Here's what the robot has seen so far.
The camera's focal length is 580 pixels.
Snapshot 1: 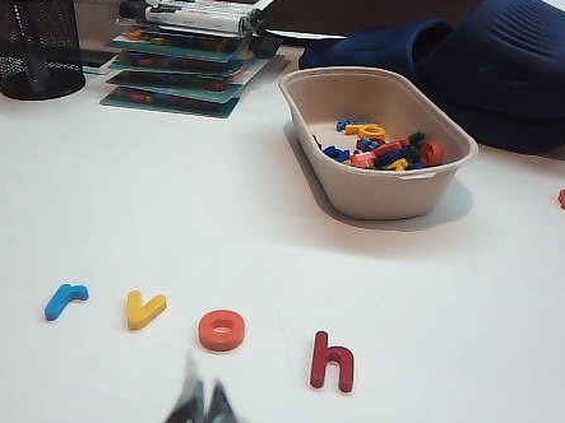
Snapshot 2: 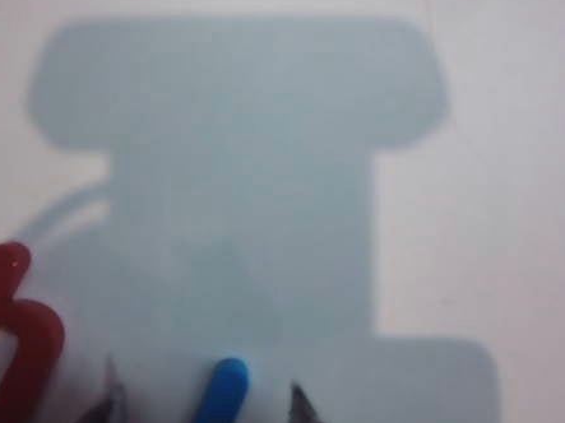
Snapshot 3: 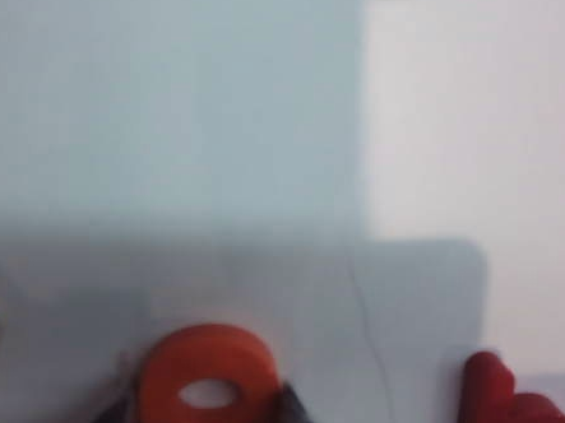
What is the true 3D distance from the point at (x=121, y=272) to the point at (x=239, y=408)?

3.1cm

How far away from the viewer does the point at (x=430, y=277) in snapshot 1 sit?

35.7cm

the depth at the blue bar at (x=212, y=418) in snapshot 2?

11.0cm

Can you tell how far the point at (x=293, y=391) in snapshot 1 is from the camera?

28.2cm

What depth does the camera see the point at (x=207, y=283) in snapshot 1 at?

34.2cm

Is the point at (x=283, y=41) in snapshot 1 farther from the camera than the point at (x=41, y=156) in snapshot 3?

Yep

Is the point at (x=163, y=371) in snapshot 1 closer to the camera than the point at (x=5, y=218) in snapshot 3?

Nope

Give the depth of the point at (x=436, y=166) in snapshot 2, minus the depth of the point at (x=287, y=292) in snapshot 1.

-22.6cm

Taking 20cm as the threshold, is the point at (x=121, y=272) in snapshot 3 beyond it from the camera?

Nope

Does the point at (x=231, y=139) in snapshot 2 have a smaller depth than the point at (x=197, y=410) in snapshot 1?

Nope

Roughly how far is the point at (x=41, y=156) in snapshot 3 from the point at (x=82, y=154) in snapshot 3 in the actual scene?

0.6cm

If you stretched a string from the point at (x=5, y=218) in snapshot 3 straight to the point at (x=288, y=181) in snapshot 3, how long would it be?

4.4cm

